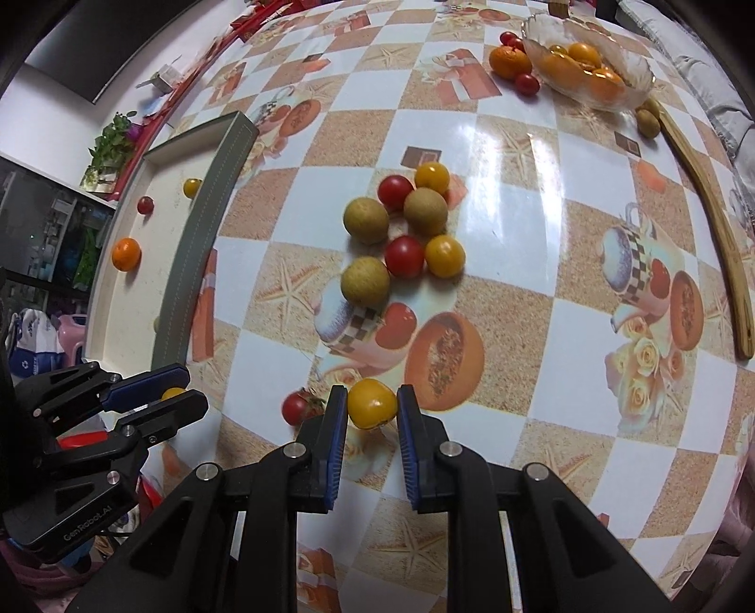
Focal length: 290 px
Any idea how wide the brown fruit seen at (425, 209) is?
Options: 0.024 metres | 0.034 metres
0.024 metres

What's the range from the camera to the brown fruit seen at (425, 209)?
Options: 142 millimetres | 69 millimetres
142 millimetres

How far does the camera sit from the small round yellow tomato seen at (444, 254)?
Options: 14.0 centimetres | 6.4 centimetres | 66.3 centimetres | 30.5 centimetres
14.0 centimetres

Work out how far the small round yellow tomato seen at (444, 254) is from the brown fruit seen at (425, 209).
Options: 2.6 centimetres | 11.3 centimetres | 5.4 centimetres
2.6 centimetres

